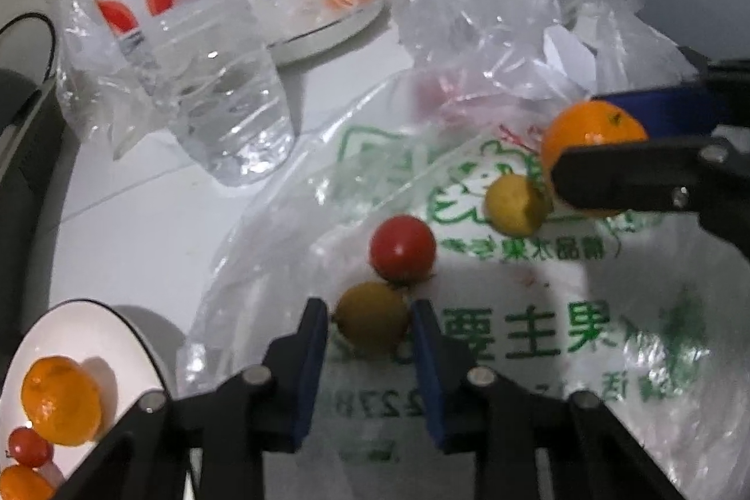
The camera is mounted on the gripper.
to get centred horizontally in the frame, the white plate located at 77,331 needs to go right.
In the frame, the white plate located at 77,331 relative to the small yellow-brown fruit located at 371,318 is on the left.
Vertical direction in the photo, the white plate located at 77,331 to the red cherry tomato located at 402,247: up.
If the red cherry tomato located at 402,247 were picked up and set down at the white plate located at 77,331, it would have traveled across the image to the left.
